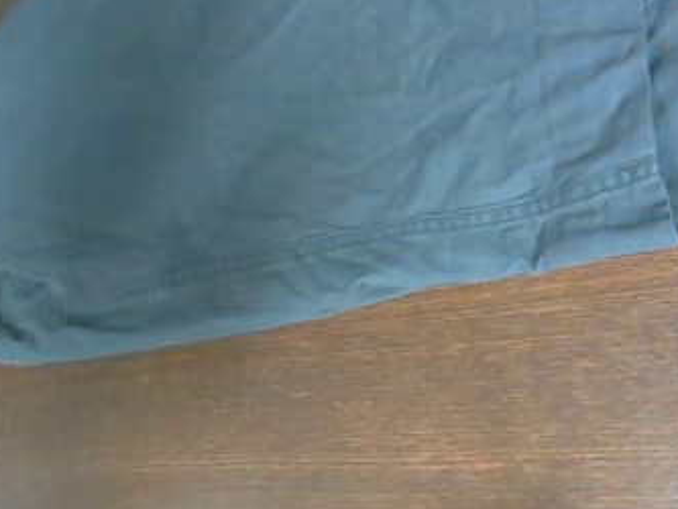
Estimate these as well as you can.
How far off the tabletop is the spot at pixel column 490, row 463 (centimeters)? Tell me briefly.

It's 0.0 centimetres up.

